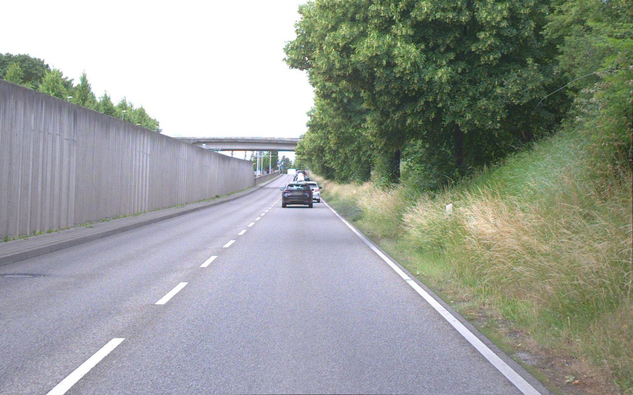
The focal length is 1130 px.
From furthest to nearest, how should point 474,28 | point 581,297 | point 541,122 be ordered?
1. point 541,122
2. point 474,28
3. point 581,297

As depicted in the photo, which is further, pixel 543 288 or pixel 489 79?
pixel 489 79

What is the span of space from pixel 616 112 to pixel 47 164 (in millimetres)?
14811

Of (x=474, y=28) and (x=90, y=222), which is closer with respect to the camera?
(x=474, y=28)

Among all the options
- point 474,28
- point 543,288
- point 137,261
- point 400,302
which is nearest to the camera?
point 543,288

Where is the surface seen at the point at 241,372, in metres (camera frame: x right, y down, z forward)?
(-0.59, 1.42, 9.02)

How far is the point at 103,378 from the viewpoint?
8721mm

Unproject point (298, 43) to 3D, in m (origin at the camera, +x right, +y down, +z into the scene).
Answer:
(-0.40, -3.83, 29.04)

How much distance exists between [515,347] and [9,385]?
4617 mm

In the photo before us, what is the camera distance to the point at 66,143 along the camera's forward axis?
2830cm

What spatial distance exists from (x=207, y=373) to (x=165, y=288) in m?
7.00

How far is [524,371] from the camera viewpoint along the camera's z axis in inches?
361

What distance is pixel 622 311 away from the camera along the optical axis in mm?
10994

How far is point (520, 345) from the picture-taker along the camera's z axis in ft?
34.6

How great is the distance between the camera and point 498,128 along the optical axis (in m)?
26.6

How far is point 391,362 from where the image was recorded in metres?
9.64

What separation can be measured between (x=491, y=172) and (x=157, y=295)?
1317 cm

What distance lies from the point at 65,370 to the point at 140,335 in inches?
81.2

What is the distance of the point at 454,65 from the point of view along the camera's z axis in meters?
26.6

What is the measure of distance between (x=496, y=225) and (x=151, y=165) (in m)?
28.6

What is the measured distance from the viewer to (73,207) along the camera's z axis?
2960 cm

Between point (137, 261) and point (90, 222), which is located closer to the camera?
point (137, 261)

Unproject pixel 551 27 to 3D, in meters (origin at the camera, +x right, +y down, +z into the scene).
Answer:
(5.85, -4.08, 27.85)
